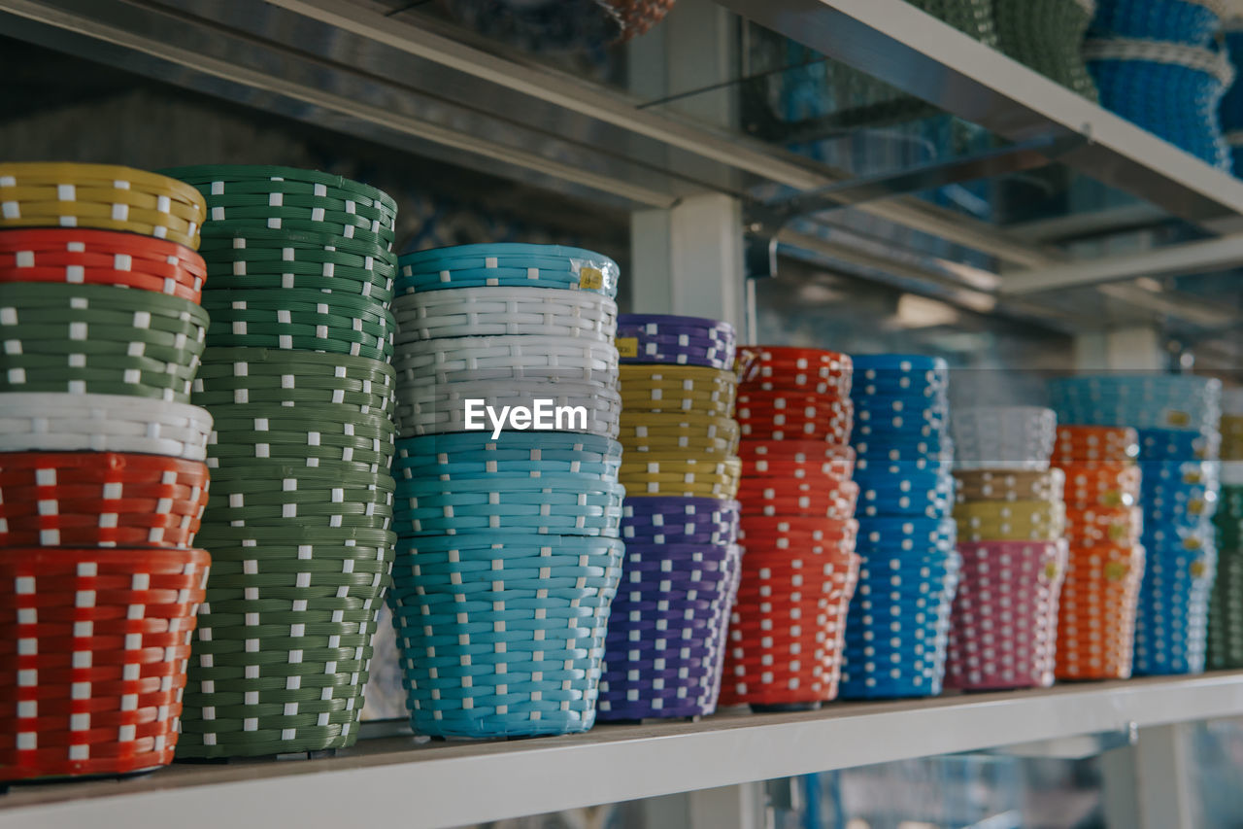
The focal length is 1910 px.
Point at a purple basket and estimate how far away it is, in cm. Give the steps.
Position in the image: (669, 631)
Opposite edges: (639, 718), (697, 544)
Size in pixels = √((697 - 639)² + (718 - 544)²) = 183 px
Real size ≈ 14.7 cm
Distance = focal length · real size / size in pixels = 1910 · 14.7 / 183 = 153.4 cm
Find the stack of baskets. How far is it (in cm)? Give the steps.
Position in the image: (293, 460)
Opposite edges: (279, 753), (303, 171)
Size in pixels = √((303 - 279)² + (753 - 171)²) = 582 px
Real size ≈ 39.5 cm
Distance = focal length · real size / size in pixels = 1910 · 39.5 / 582 = 129.6 cm
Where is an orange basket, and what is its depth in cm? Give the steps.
Position in the image: (1099, 612)
Opposite edges: (1087, 678), (1110, 546)
Size in pixels = √((1110 - 1087)² + (678 - 546)²) = 134 px
Real size ≈ 14.0 cm
Distance = focal length · real size / size in pixels = 1910 · 14.0 / 134 = 199.6 cm
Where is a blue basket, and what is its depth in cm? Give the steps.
Position in the image: (502, 630)
Opposite edges: (403, 665), (614, 593)
Size in pixels = √((614 - 403)² + (665 - 593)²) = 223 px
Real size ≈ 16.4 cm
Distance = focal length · real size / size in pixels = 1910 · 16.4 / 223 = 140.5 cm
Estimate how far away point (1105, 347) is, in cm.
284.0
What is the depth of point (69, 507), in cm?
115.2
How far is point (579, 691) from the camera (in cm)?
141.3
